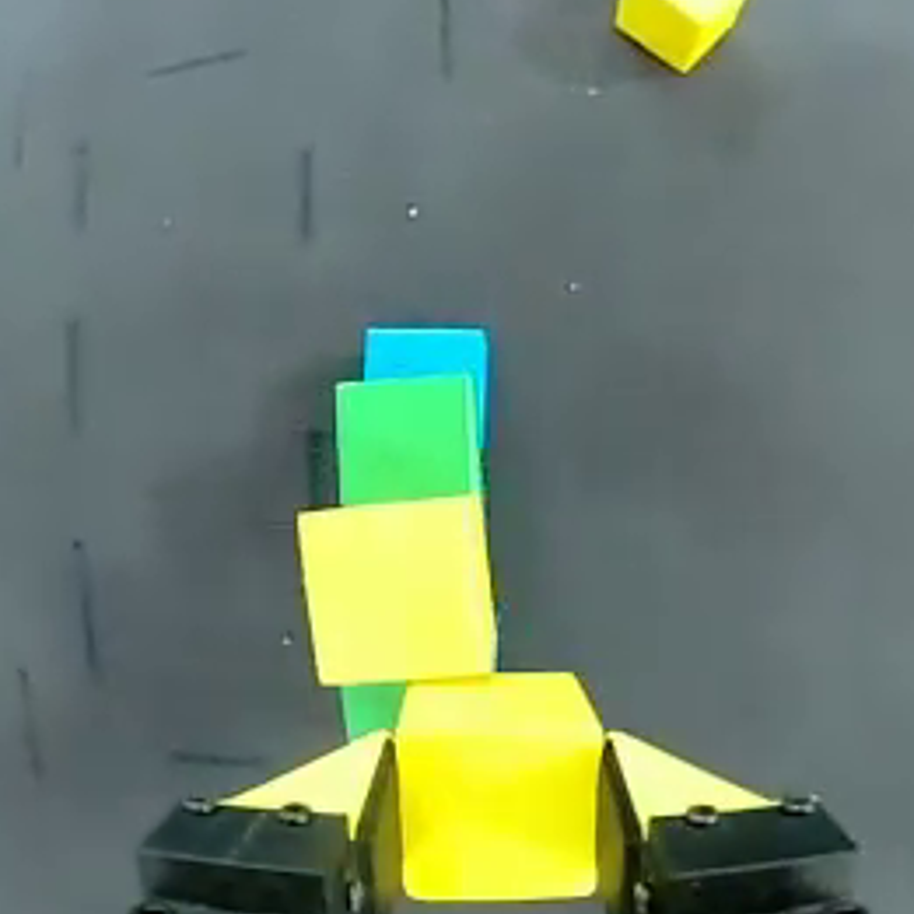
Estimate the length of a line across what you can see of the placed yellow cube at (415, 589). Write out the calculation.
Actual size ≈ 3.1 cm
Opposite edges: (307, 601), (488, 582)
Size in the image = √((488 − 307)² + (601 − 582)²) = 182 px
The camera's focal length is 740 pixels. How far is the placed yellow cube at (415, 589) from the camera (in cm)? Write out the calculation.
Depth = focal length × actual size / size in the image = 740 × 3.1 / 182 = 12.6 cm
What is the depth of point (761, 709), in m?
0.208
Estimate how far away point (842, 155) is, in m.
0.211
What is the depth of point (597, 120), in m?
0.212
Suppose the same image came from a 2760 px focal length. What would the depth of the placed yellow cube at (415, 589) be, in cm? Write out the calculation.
Depth = focal length × actual size / size in the image = 2760 × 3.1 / 182 = 47.0 cm
